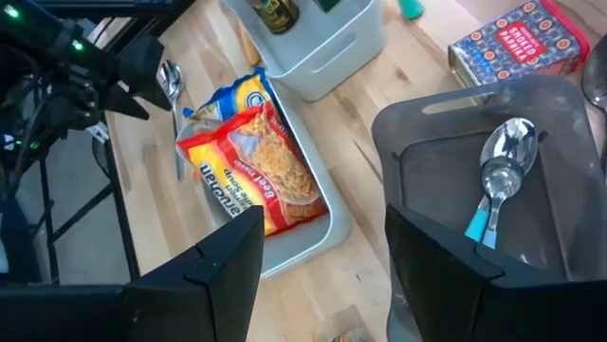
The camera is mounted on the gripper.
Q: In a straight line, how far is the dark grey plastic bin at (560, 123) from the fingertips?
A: Approximately 27.1cm
